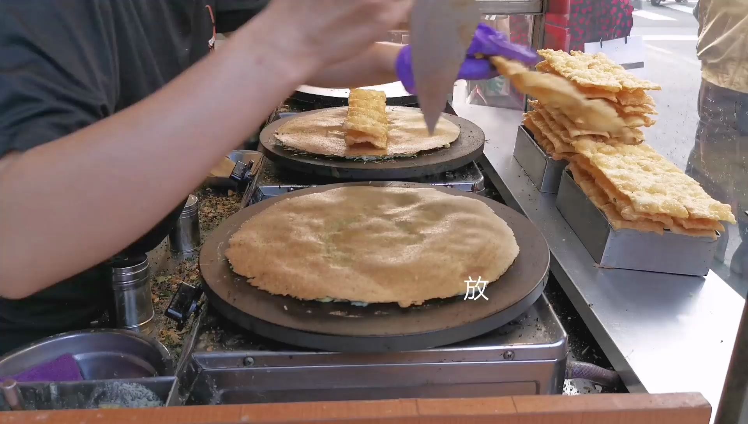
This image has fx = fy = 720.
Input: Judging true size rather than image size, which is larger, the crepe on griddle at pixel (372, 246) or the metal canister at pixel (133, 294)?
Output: crepe on griddle
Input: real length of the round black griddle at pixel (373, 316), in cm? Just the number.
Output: 34.0
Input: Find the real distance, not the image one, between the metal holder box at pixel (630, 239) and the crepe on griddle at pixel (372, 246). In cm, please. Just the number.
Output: 33.7
